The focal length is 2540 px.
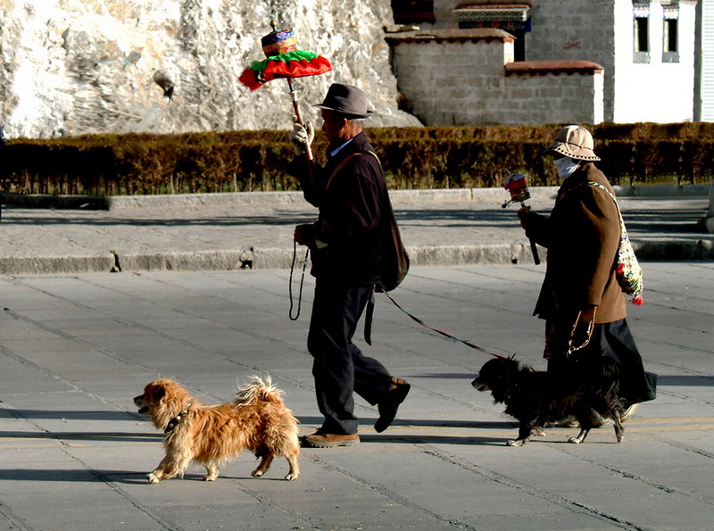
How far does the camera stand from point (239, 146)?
42312 mm

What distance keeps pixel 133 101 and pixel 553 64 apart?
17.7 m

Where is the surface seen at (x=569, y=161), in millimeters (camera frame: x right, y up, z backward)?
(1094, 532, -13062)

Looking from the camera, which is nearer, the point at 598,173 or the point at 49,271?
the point at 598,173

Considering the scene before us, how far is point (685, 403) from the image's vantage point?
48.4ft

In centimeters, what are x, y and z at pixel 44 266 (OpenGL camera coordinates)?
(-318, -1, -2586)

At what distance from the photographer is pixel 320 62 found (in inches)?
555

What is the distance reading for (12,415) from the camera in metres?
13.9

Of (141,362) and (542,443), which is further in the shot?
(141,362)

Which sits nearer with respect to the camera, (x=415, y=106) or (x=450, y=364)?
(x=450, y=364)

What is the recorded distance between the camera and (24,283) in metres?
24.7

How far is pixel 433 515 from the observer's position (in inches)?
405

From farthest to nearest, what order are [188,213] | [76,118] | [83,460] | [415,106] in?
[415,106]
[76,118]
[188,213]
[83,460]

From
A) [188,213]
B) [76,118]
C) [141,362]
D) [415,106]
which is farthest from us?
[415,106]

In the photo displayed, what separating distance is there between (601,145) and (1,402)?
106 ft

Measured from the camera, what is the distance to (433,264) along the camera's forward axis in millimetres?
27859

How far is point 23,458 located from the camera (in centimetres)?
1211

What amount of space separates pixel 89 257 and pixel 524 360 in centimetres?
926

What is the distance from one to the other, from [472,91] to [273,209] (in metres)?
39.1

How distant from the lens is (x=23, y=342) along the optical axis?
18.5 m

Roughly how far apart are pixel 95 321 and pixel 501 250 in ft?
28.2

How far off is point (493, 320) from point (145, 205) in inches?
722

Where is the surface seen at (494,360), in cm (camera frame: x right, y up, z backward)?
(71, -49, -1303)
